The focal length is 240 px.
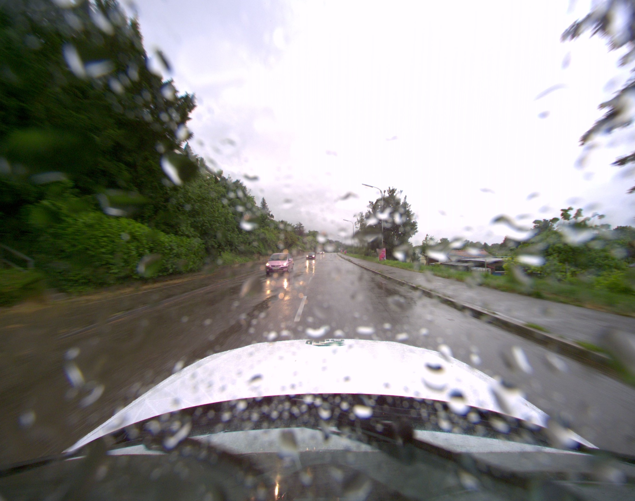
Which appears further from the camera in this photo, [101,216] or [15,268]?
[101,216]

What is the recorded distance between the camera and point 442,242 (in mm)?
37486

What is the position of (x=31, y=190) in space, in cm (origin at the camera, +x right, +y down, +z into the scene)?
(-920, -182, 752)

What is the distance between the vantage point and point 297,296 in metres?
8.16

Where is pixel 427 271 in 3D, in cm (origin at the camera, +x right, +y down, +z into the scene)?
(641, 132, 1440)

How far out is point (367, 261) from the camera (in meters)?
31.0

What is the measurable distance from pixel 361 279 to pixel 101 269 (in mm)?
11165

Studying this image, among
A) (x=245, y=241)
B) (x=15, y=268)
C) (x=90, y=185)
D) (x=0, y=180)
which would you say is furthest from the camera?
(x=245, y=241)

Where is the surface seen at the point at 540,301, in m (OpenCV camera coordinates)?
(5.60, 1.34, 6.10)

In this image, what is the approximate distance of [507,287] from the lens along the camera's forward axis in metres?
7.97

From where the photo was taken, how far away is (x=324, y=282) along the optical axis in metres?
11.6

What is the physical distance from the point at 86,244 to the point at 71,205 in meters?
1.42

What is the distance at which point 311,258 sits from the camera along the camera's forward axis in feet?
149

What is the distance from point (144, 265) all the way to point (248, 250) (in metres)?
17.1

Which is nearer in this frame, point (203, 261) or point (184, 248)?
point (184, 248)

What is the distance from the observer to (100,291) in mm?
9196

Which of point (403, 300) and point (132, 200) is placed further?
point (132, 200)

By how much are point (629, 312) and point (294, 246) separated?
63.1m

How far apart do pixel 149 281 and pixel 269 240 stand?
22083 mm

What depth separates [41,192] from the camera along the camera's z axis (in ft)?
25.9

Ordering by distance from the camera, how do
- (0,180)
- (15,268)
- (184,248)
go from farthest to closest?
(184,248), (0,180), (15,268)

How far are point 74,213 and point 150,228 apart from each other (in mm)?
3264

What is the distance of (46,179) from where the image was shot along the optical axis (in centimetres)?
859
